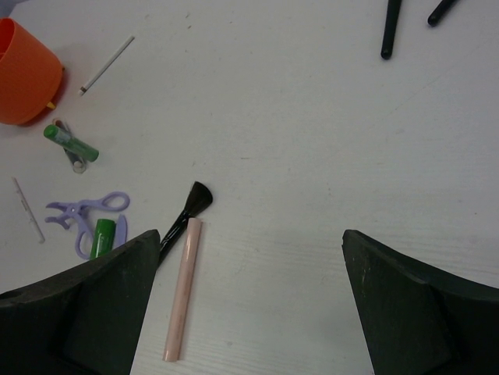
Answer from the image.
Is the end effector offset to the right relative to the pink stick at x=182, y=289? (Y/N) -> Y
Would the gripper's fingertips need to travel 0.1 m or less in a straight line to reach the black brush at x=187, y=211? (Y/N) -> N
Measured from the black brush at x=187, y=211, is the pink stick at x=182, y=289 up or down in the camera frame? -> down
